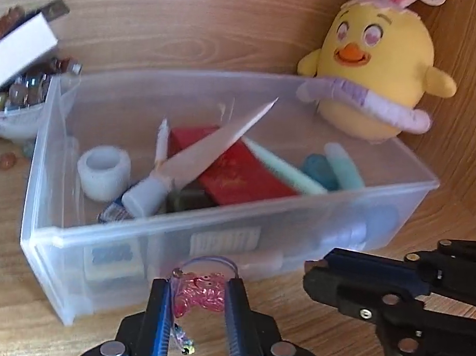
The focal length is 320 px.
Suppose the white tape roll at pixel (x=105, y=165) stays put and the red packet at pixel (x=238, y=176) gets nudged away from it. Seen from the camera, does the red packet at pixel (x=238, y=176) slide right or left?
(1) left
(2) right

(2)

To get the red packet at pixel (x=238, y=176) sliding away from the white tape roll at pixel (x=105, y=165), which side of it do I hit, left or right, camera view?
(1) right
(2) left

(2)

